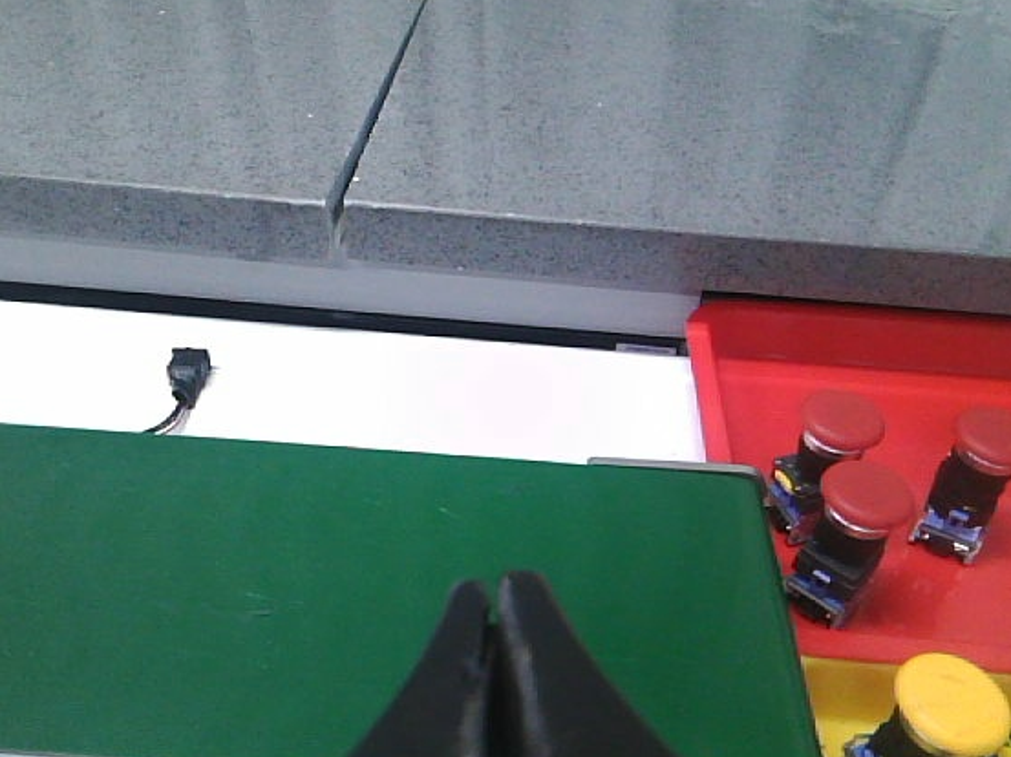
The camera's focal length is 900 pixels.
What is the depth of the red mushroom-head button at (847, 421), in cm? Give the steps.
Physical span ≈ 3.6 cm
Edge pixels: (803, 421), (883, 421)
Span in pixels = 883 - 803 = 80 px
Distance from the camera = focal length × physical span / span in pixels = 900 × 3.6 / 80 = 40.5 cm
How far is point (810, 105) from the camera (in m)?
0.647
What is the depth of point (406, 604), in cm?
34.2
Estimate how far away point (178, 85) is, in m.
0.618
